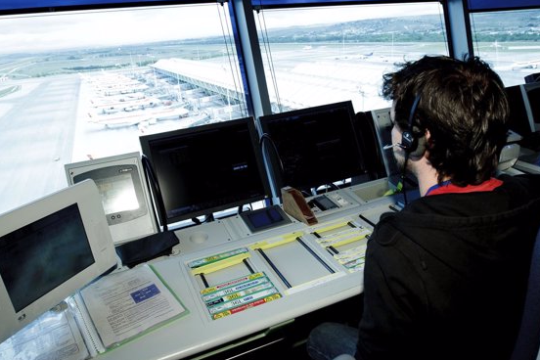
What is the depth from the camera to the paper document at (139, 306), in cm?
144.1
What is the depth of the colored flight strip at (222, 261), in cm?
168.1
